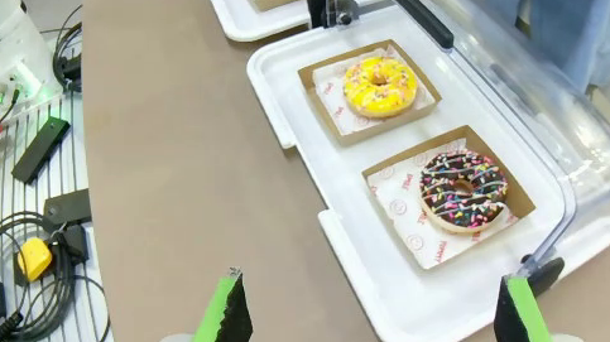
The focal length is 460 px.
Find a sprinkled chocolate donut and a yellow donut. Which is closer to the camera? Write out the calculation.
Sprinkled chocolate donut: pixel (462, 186), depth: about 45.9 cm
Yellow donut: pixel (378, 85), depth: about 56.4 cm
Depths: 45.9 < 56.4
Closer: sprinkled chocolate donut
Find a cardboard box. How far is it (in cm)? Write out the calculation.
Location: (412, 114)
Edge pixels: (316, 110), (421, 70)
Size in the image = sqrt((421 - 316)^2 + (110 - 70)^2) = 112 px
True size: about 14.5 cm
Distance from the camera = focal length * true size / size in the image = 460 * 14.5 / 112 = 59.6 cm
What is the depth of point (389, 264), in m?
0.450
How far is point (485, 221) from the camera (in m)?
0.440
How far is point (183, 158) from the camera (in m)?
0.548
